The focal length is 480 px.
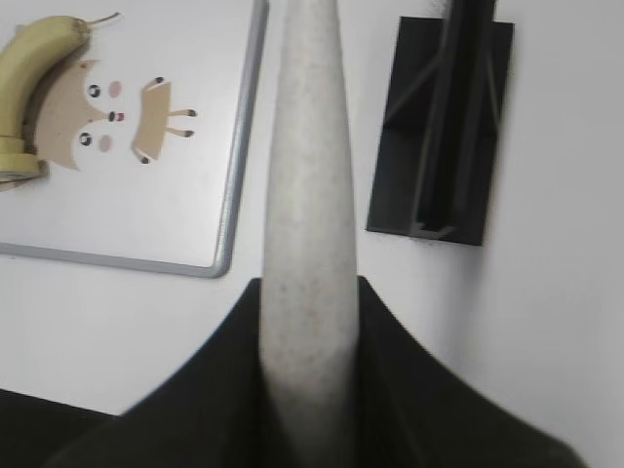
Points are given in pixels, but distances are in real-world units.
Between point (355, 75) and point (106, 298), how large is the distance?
0.250m

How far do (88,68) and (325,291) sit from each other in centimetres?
36.7

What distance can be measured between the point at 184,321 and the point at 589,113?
31.6 centimetres

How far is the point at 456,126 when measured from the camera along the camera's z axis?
0.666 ft

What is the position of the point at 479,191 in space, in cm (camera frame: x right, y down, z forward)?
(11.1, -1.7, 32.3)

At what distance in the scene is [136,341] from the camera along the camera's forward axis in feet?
1.169

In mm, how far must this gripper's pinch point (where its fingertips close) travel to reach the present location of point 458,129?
120

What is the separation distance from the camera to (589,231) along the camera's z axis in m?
0.314

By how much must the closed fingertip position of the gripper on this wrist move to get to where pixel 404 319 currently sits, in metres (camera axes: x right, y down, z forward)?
(0.063, 0.045, 0.207)

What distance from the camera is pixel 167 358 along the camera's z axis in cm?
35.1

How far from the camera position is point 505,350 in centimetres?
31.6

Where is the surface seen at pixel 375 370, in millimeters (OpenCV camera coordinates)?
(10, 25, 79)

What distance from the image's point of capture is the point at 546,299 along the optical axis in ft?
1.033

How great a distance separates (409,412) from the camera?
66mm

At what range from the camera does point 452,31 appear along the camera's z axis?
21.2 cm

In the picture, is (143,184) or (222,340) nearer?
(222,340)

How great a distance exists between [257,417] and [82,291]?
12.92 inches

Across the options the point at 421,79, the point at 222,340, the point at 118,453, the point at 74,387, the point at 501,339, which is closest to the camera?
the point at 118,453

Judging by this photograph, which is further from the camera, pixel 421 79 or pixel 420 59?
pixel 420 59

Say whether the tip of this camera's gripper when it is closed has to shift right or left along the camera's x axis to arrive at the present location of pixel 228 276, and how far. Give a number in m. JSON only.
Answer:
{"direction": "left", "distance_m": 0.061}

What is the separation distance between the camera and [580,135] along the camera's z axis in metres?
0.321

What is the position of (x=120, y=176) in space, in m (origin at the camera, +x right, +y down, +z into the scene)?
(-0.148, -0.030, 0.368)

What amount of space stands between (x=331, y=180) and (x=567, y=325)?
0.915 feet

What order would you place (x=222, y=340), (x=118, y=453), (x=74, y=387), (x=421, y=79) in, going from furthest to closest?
(x=74, y=387) → (x=421, y=79) → (x=222, y=340) → (x=118, y=453)

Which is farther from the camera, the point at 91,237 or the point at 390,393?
the point at 91,237

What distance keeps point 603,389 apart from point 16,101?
0.459 m

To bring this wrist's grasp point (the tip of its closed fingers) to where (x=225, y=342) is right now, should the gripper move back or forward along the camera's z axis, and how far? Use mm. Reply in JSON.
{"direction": "back", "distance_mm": 34}
